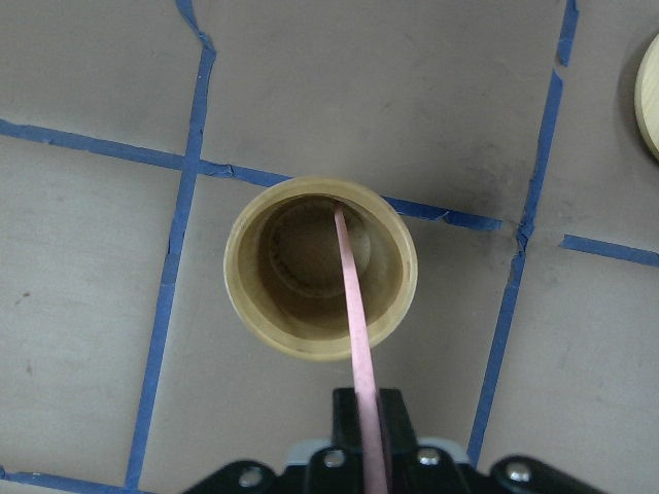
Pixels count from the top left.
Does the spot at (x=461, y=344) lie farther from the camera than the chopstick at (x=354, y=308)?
yes

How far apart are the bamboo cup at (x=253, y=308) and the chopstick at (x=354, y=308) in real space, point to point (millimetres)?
49

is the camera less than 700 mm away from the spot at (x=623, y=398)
yes

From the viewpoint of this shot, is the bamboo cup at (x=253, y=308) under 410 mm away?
yes

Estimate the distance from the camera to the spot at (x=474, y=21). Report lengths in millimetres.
326

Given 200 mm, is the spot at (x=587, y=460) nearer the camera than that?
no

